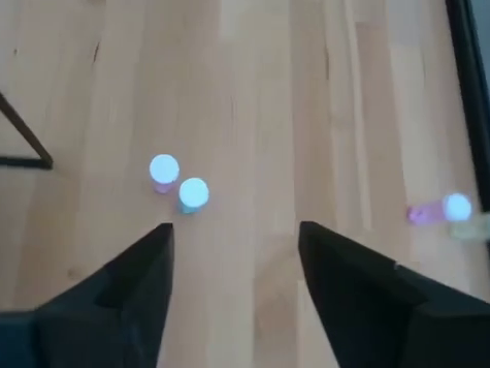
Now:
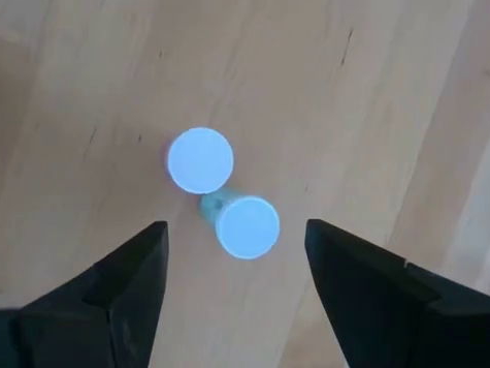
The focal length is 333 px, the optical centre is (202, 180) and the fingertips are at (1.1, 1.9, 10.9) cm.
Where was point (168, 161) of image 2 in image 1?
[150, 170]
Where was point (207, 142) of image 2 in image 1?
[165, 160]
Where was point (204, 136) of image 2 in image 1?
[163, 158]
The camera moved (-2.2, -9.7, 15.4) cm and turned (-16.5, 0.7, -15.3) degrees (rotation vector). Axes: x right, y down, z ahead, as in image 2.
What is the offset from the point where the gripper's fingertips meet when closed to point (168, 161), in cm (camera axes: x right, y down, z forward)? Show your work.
Match in image 1: (150, 170)
Lens distortion: small
With the camera's turn undone = (150, 170) rotated by (16.5, -0.7, 15.3) degrees = (161, 56)
Shift in y = 56 - 161 = -105 px
Pixels from centre = 56 - 180 = -124 px
Depth = (focal length * move down - pixels from centre * move ahead) / shift = (333 * (-9.7) - (-124) * 15.4) / (-105) = (-3230.1 - (-1909.6)) / (-105) = -1320.5 / (-105) = 12.6 cm
Right of the camera = (x - centre x) * depth / focal length = (168 - 202) * 12.6 / 333 = -1.3 cm
Down from the camera = (y - centre y) * depth / focal length = (161 - 180) * 12.6 / 333 = -0.7 cm
Offset = (right, down, depth) - fingertips = (-1.3, -0.7, 12.6) - (1.1, 1.9, 10.9) = (-2.4, -2.6, 1.7) cm
Between the fingers? no
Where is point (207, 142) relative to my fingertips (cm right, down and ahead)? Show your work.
Match in image 1: (165, 160)
Lens distortion: small
With the camera's turn undone = (165, 160) rotated by (16.5, -0.7, 15.3) degrees = (179, 50)
Shift in y = 50 - 142 = -92 px
Pixels from centre = 50 - 180 = -130 px
Depth = (focal length * move down - pixels from centre * move ahead) / shift = (333 * (-9.7) - (-130) * 15.4) / (-92) = (-3230.1 - (-2002)) / (-92) = -1228.1 / (-92) = 13.3 cm
Right of the camera = (x - centre x) * depth / focal length = (207 - 202) * 13.3 / 333 = 0.2 cm
Down from the camera = (y - centre y) * depth / focal length = (142 - 180) * 13.3 / 333 = -1.5 cm
Offset = (right, down, depth) - fingertips = (0.2, -1.5, 13.3) - (1.1, 1.9, 10.9) = (-0.9, -3.4, 2.4) cm
Between the fingers? no
